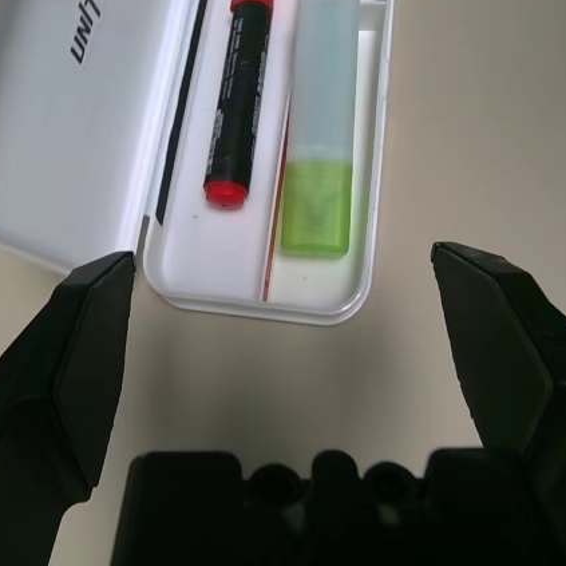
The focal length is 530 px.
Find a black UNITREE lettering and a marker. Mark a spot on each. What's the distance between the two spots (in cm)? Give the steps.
Black UNITREE lettering: pixel (90, 7), depth: about 18.7 cm
Marker: pixel (236, 121), depth: about 21.5 cm
Offset in the image plane: about 6.2 cm
Depth offset = 21.5 - 18.7 = 2.8 cm
Total distance = sqrt(offset in the image plane^2 + depth offset^2) = sqrt(6.2^2 + 2.8^2) = 6.8 cm
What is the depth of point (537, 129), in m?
0.208
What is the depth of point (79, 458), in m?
0.086
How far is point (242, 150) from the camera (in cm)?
21.3
